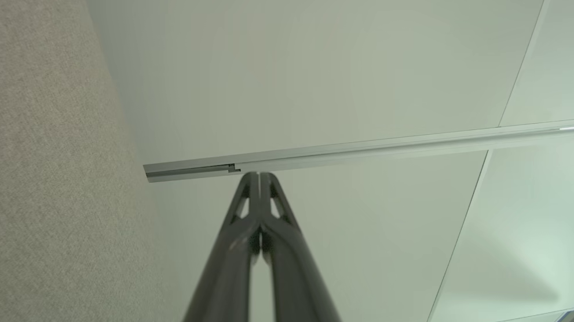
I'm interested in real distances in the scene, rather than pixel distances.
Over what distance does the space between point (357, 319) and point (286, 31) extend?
115.1 centimetres

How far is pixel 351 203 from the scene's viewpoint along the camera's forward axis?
0.908 m

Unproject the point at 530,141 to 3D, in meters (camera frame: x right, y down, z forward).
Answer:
(0.729, -0.059, 0.886)

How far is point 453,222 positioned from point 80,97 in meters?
1.123

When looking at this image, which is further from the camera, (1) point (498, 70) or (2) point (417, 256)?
(2) point (417, 256)

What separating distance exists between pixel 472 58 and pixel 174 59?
714mm

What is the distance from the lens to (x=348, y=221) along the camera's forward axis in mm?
945

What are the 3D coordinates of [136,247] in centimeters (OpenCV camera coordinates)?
(-18.7, 10.8, 33.8)

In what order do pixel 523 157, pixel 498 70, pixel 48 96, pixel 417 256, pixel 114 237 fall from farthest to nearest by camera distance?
pixel 417 256 → pixel 523 157 → pixel 498 70 → pixel 114 237 → pixel 48 96

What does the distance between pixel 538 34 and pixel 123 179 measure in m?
0.970

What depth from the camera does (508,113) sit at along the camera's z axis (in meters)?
0.825

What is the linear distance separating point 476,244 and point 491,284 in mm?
307

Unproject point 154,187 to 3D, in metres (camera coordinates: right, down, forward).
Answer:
(-0.367, 0.072, 0.765)

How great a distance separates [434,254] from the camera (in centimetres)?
109.1

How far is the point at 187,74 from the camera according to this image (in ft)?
2.057

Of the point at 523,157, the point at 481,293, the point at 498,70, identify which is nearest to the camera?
the point at 498,70

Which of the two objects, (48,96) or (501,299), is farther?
(501,299)

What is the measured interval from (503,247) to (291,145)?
37.97 inches

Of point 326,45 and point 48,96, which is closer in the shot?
point 48,96

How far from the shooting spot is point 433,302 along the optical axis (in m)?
1.233

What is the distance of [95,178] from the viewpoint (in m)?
0.266

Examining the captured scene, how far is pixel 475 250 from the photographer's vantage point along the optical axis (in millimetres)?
1114

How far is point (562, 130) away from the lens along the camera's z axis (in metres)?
0.884
